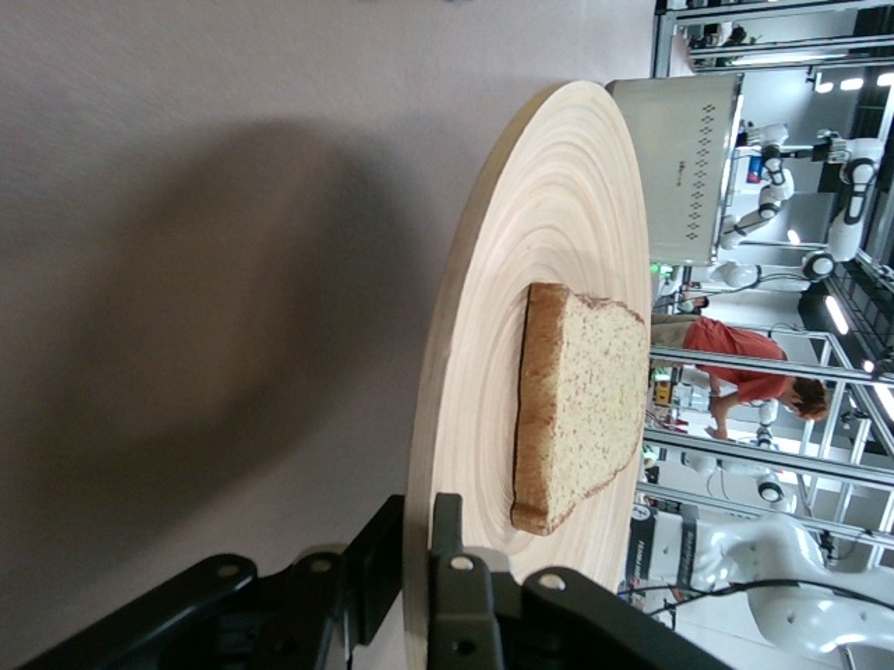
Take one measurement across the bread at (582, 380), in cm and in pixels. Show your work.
Physical size ≈ 9.8 cm
Opposite edges: (573, 510), (589, 297)
Apparent size = sqrt((589 - 573)^2 + (510 - 297)^2) = 214 px
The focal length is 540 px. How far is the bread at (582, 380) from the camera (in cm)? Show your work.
Distance from the camera = focal length * physical size / apparent size = 540 * 9.8 / 214 = 24.7 cm
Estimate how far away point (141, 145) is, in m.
0.154
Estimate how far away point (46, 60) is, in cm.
13.0
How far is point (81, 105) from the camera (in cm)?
13.8
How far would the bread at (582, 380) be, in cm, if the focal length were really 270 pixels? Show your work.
Distance from the camera = focal length * physical size / apparent size = 270 * 9.8 / 214 = 12.4 cm
